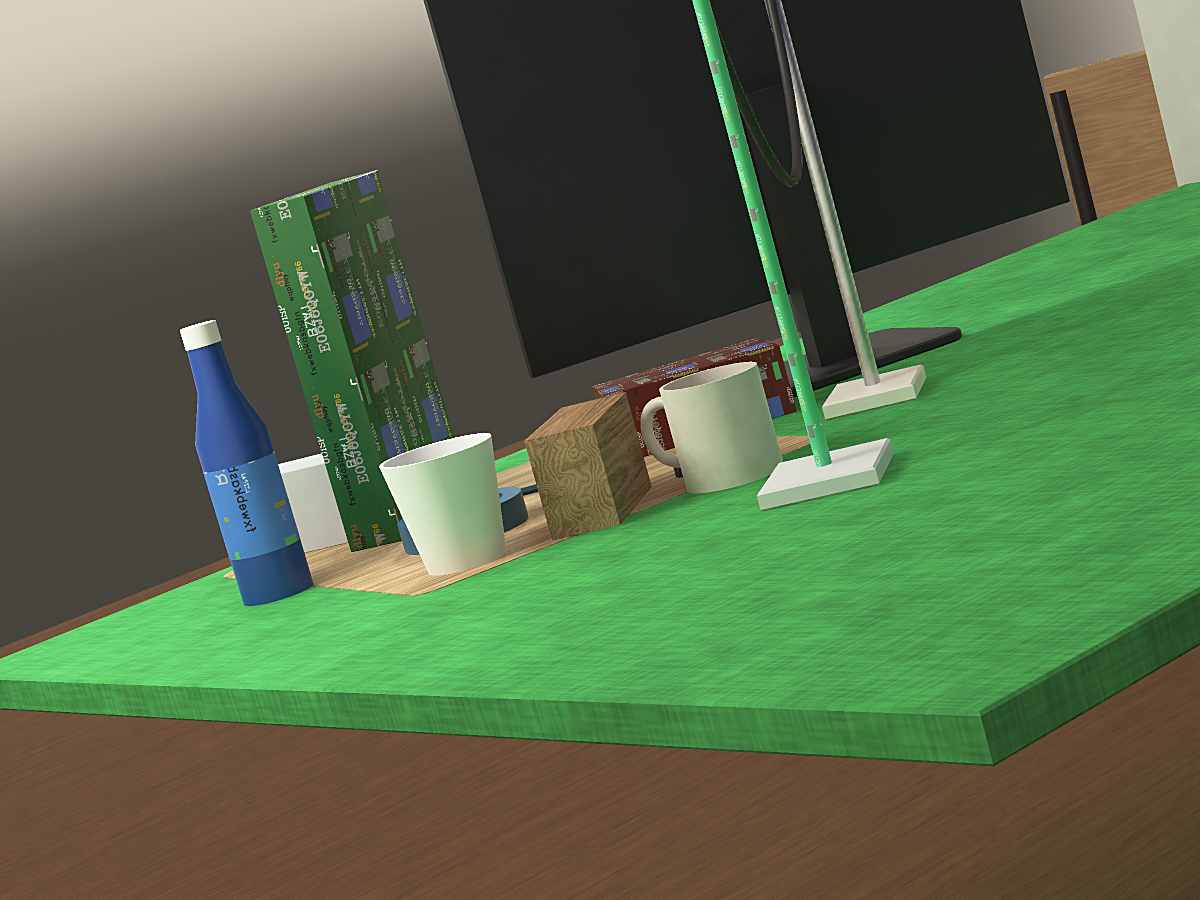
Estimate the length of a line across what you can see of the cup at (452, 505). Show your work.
Real span ≈ 7.6 cm
Opposite edges: (405, 521), (498, 490)
Apparent span = √((498 − 405)² + (521 − 490)²) = 98 px
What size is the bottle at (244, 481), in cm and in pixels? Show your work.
Real span ≈ 23.3 cm
Opposite edges: (197, 324), (280, 599)
Apparent span = √((280 − 197)² + (599 − 324)²) = 287 px
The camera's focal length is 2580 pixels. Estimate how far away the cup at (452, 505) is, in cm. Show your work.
Depth = focal length × real span / apparent span = 2580 × 7.6 / 98 = 200.1 cm
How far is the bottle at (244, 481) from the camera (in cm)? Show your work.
Depth = focal length × real span / apparent span = 2580 × 23.3 / 287 = 209.5 cm
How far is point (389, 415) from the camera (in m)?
2.245
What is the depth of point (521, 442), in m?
7.851
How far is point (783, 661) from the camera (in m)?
1.467
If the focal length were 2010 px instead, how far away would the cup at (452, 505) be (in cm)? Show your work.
Depth = focal length × real span / apparent span = 2010 × 7.6 / 98 = 155.9 cm
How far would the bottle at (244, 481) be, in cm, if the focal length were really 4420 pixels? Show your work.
Depth = focal length × real span / apparent span = 4420 × 23.3 / 287 = 358.8 cm
